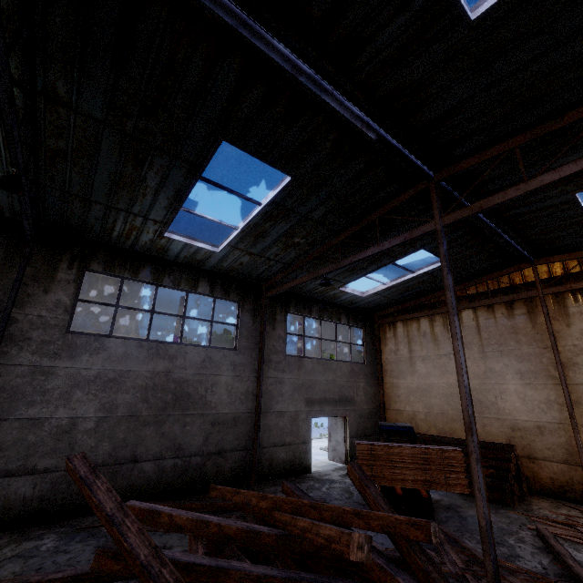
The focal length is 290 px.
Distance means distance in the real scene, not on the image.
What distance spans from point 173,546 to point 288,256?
875cm

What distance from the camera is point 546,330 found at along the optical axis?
1136 centimetres

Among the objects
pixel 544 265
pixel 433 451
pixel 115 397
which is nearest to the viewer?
pixel 433 451

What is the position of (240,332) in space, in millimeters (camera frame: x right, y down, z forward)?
(-2089, 1675, 12047)

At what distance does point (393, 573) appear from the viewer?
3.63 metres

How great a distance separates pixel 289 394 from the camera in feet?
41.9

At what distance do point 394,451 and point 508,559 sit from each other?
2.93 meters

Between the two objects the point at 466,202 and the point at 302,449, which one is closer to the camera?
the point at 466,202

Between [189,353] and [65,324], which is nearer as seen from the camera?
[65,324]

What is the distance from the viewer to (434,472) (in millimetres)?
7461

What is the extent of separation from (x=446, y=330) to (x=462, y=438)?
4824 millimetres

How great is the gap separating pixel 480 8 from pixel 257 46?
327 centimetres

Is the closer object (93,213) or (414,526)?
(414,526)

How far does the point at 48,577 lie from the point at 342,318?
13500 millimetres

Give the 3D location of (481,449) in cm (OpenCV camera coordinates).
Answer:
(707, 588, 1084)

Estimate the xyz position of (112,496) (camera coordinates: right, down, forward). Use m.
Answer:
(-2.53, 2.89, 4.11)

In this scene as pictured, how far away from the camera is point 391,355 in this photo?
16.5 metres

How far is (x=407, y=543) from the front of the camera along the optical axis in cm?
409

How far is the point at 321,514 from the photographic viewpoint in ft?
16.1

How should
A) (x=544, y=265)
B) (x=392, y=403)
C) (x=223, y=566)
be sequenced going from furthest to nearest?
(x=392, y=403) → (x=544, y=265) → (x=223, y=566)

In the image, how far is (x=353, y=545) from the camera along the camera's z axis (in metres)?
3.07

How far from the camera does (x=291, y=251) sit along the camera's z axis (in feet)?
35.3

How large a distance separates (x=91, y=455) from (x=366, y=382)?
1248cm
